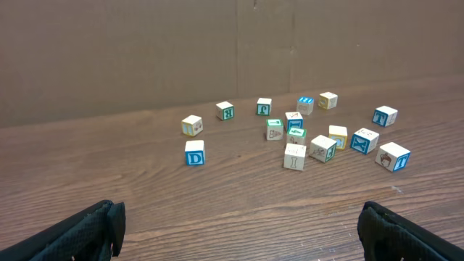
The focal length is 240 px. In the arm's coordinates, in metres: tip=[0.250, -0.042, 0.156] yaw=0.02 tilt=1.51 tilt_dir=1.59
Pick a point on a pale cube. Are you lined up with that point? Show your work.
Pale cube: at (295, 151)
Where the gripper would land if lowered vertically: below the image
Offset right in the image ≈ 0.095 m
Offset up in the image ≈ 0.240 m
Image right, in the arm's axes = (cos(yaw), sin(yaw)) = (cos(0.02), sin(0.02)) = (1.000, 0.020)
Image up, in the arm's axes = (-sin(yaw), cos(yaw)) = (-0.020, 1.000)
Move = offset right × image right + offset up × image up = 0.095 × (1.000, 0.020) + 0.240 × (-0.020, 1.000) = (0.090, 0.242) m
Goal = tip + move = (0.250, -0.042) + (0.090, 0.242) = (0.340, 0.200) m
Length of the move = √(0.090² + 0.242²) = 0.258 m
Lined up (within 0.02 m)? 0.258 ≥ 0.02, so no
